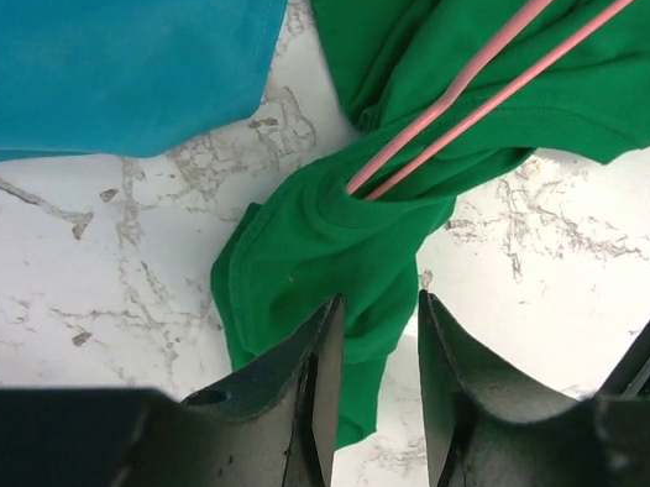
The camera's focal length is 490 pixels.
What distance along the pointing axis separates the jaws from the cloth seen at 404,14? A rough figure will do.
approx. 16 cm
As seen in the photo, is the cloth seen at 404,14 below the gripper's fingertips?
no
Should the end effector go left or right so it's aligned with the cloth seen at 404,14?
right
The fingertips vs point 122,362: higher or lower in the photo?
higher
